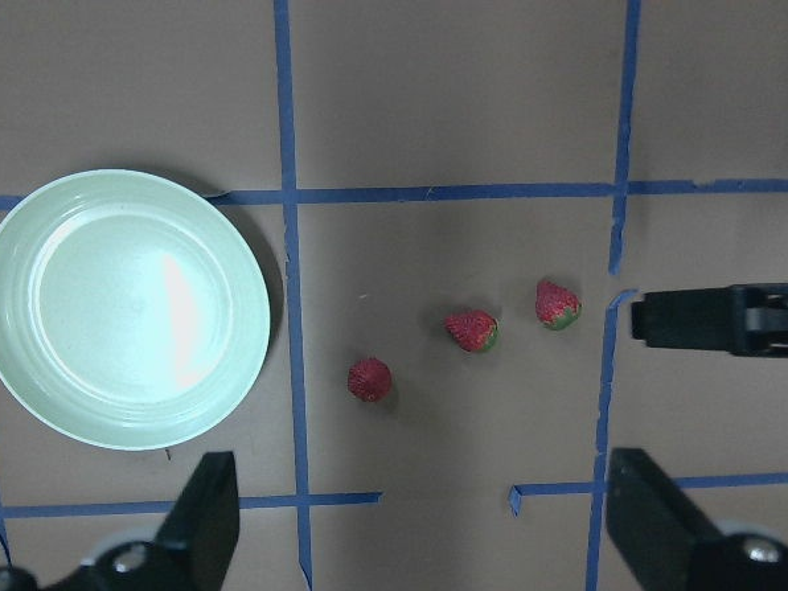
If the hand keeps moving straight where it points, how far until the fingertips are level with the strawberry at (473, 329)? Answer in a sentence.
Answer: Looking down the gripper's axis, the fingertips are behind the strawberry at (473, 329) by 279 mm.
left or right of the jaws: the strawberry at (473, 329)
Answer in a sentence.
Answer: In the photo, the strawberry at (473, 329) is found to the right of the gripper.
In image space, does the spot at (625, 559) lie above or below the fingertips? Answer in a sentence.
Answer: In the image, the spot at (625, 559) is below the fingertips.
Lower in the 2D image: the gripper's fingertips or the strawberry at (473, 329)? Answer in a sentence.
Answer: The gripper's fingertips are lower in the 2D image.
